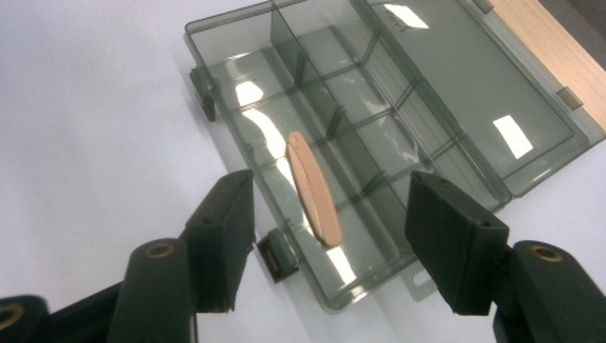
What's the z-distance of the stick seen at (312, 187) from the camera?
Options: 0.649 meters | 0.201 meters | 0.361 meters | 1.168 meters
0.201 meters
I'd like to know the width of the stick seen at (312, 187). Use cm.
1.9 centimeters
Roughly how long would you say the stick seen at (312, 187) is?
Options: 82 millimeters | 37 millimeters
82 millimeters
